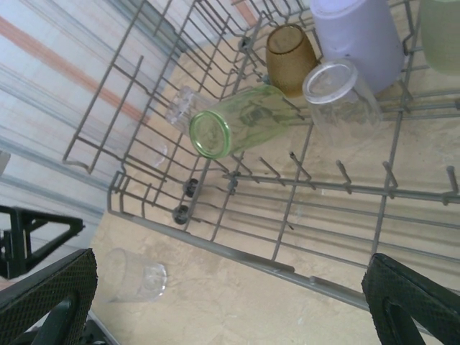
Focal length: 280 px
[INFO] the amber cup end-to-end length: 4 in.
